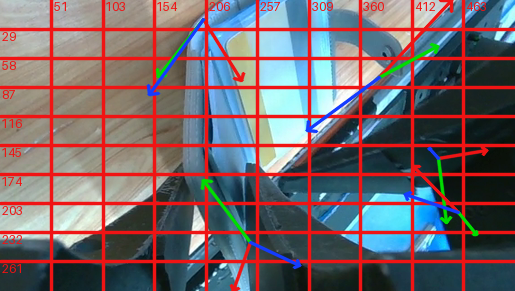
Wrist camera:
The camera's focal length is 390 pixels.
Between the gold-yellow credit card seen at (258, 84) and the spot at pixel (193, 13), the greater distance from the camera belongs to the gold-yellow credit card seen at (258, 84).
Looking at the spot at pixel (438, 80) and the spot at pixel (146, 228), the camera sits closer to the spot at pixel (146, 228).
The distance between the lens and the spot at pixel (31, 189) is 13.4 cm.
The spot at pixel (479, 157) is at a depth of 16.6 cm.
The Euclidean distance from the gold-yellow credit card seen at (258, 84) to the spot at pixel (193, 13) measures 5.0 cm.
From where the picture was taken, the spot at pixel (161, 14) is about 14.3 cm away.
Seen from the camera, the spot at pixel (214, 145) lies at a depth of 13.0 cm.
